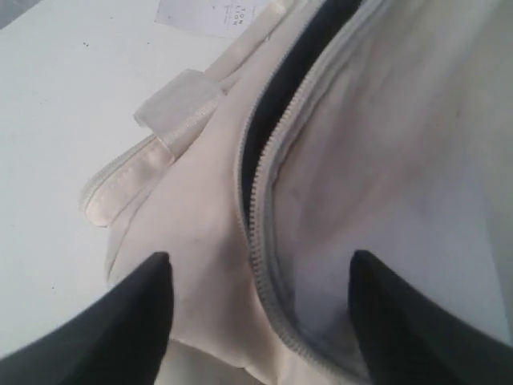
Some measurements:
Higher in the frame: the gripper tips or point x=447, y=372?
the gripper tips
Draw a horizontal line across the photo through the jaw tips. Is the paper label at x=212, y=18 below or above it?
above
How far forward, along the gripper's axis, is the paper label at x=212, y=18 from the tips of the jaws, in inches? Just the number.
12.9
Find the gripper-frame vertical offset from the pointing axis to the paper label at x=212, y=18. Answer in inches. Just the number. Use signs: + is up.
3.1
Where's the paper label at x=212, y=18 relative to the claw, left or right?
left
